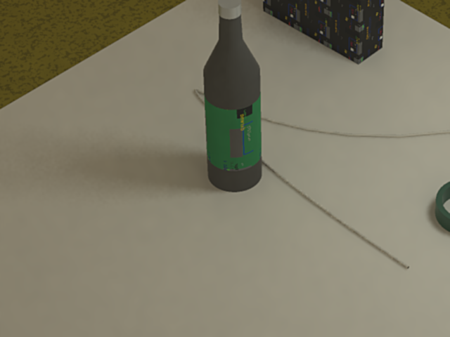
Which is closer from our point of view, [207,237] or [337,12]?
[207,237]

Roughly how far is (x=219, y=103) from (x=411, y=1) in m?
2.039

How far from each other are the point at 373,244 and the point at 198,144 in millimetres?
317

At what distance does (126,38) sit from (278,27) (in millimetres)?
234

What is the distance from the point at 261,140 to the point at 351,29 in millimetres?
286

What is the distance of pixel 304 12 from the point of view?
2.742 meters

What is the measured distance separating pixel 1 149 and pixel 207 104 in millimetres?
341

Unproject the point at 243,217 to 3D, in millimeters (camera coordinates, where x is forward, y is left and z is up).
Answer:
(2476, -25, -67)

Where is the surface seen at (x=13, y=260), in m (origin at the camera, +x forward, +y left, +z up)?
(2.426, 0.283, -0.123)

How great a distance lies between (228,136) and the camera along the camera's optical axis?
2445 mm

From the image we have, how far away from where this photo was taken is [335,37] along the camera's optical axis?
2.718 metres

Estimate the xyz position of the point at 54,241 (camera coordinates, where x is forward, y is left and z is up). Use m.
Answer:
(2.451, 0.230, -0.099)

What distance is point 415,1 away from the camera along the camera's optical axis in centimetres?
437.4

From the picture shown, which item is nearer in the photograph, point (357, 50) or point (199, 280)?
point (199, 280)

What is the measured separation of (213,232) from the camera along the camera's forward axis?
2.457 m

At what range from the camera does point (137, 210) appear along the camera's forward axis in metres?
2.491

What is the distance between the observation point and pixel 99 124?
2.627 metres

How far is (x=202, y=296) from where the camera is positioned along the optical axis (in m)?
2.368

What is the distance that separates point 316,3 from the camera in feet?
8.886

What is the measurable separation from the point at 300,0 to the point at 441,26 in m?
0.224
